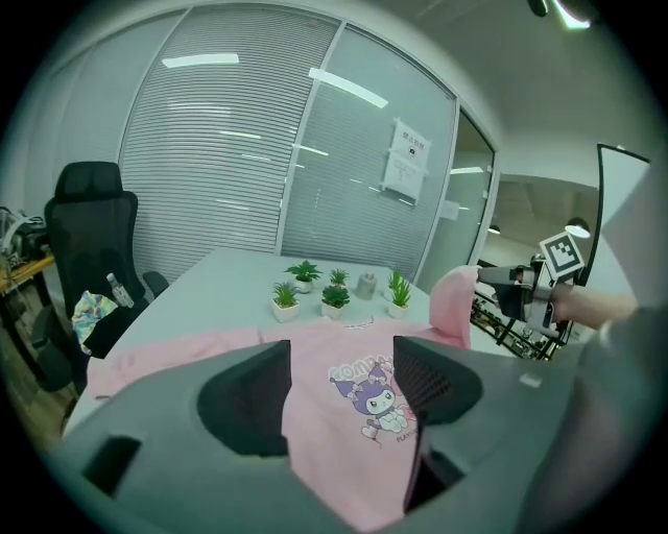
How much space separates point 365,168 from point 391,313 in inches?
31.72

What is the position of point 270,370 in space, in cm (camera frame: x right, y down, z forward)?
(-3.4, 5.3, 6.6)

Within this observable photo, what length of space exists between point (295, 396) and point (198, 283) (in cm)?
43.3

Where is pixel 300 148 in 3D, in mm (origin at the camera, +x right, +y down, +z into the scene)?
(-198, -595, 689)

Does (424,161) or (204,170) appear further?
(424,161)

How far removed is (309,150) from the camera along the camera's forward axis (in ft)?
2.321

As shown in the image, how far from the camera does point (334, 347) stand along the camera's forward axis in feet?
0.993

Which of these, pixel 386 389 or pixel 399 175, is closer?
pixel 386 389

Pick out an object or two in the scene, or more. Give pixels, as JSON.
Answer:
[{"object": "raised sleeve", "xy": [455, 302]}, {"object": "shirt", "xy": [355, 413]}]

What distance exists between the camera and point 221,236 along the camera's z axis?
710 millimetres

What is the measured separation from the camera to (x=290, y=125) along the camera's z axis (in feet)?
2.044

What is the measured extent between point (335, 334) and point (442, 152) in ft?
4.719

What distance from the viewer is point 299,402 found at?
7.15 inches

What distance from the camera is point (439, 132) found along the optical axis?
2.866ft

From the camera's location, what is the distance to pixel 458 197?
58.04 inches

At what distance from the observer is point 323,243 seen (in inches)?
36.13

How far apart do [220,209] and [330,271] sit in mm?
644

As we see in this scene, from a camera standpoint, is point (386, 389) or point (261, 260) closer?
point (386, 389)
